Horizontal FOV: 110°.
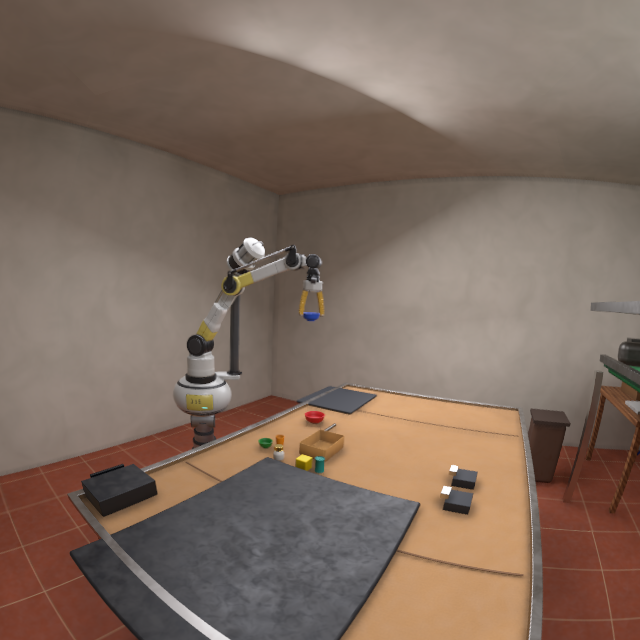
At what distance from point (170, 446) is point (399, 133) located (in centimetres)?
351.5

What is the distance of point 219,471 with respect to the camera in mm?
1138

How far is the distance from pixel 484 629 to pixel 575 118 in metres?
2.88

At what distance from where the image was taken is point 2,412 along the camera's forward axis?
1655mm

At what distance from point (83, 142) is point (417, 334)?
3891mm

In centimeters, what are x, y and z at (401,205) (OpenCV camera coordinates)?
(95.2, -133.8, 364.8)

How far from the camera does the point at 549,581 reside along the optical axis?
1.11m

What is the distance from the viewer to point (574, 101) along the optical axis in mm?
1419

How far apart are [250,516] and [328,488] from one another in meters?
0.30

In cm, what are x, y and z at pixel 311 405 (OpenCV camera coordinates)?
(-5.2, 52.2, 198.4)

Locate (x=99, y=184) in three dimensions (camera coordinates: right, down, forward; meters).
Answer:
(-1.925, -1.183, 2.288)

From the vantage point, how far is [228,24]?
1206 mm

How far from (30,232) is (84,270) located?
1.964 feet

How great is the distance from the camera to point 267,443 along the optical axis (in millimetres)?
1359

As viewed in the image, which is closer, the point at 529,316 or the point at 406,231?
the point at 529,316

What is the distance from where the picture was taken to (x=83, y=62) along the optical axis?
1.23 metres

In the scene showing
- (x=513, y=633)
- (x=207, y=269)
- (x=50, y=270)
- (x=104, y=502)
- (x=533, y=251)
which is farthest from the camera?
(x=207, y=269)

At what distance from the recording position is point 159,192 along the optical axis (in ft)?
9.38

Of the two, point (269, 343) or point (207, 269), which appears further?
point (269, 343)

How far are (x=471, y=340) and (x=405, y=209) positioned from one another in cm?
166.3

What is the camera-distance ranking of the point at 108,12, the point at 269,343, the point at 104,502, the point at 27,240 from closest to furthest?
the point at 104,502, the point at 108,12, the point at 27,240, the point at 269,343

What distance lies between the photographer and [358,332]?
4.00 metres

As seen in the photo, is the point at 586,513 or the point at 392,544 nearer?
the point at 392,544
